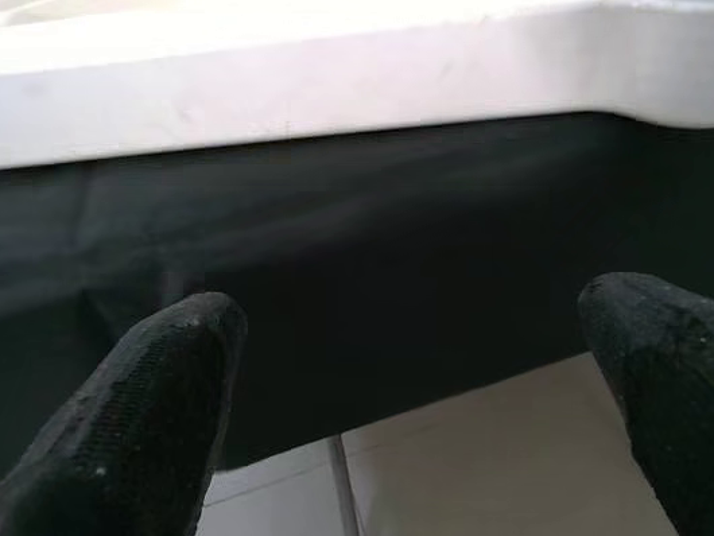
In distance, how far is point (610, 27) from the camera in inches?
6.97

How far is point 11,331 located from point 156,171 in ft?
0.23

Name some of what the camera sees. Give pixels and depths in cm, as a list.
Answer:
- black cloth (349,236): 17.7 cm

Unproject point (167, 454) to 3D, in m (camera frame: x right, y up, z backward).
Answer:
(-0.024, -0.023, -0.071)

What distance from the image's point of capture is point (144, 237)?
178 mm

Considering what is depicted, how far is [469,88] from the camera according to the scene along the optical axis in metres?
0.19

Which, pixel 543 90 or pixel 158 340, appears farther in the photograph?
pixel 543 90

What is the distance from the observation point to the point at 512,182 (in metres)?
0.18

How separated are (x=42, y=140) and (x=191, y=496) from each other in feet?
0.56

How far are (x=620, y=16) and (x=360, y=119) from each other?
9.3cm

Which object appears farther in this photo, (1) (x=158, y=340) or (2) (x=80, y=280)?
(2) (x=80, y=280)

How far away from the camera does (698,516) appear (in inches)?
2.69

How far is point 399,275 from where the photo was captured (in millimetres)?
186

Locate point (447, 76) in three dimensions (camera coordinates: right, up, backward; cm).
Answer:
(3.2, 6.8, -19.0)

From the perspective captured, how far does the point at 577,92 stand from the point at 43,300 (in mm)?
189

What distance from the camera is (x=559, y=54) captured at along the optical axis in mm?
184

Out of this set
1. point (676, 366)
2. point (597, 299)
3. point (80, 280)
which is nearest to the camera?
point (676, 366)

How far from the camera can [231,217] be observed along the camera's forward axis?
18.0cm
